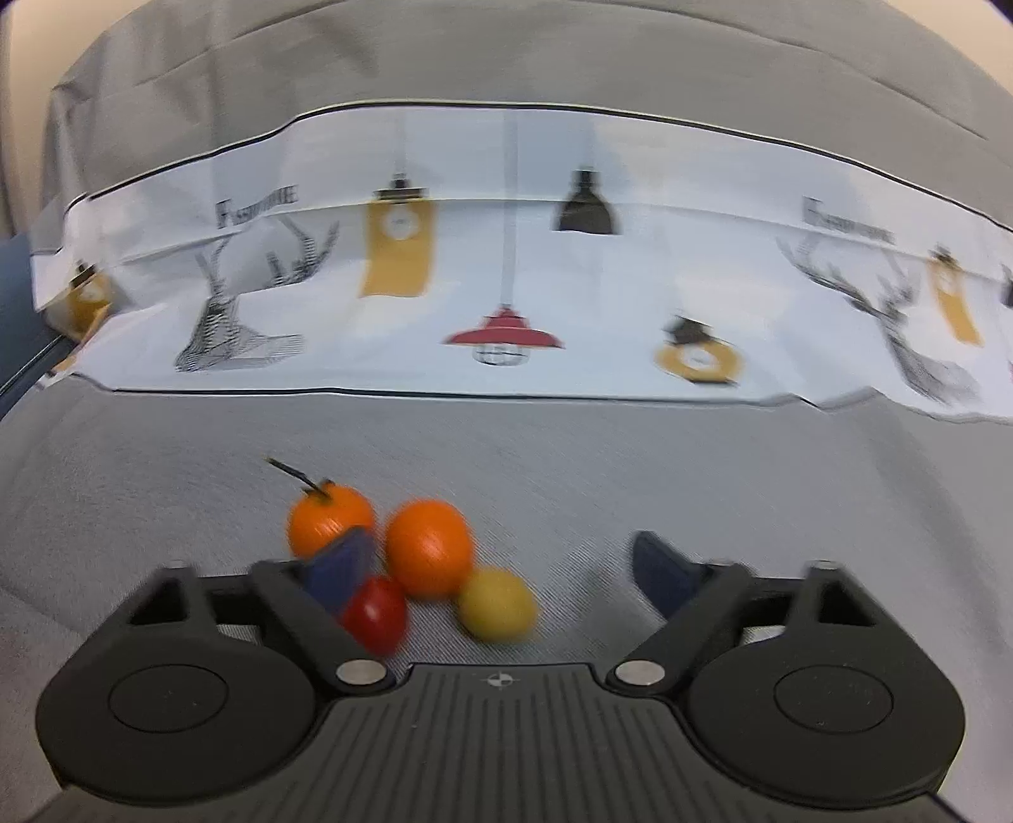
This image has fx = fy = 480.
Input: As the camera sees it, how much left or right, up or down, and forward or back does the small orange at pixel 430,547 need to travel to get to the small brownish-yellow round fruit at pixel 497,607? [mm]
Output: 23mm to the right, 19mm down and 9mm back
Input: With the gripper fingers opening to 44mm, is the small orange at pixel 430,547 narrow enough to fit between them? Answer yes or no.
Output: yes
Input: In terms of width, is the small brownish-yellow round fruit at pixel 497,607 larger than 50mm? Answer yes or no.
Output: no
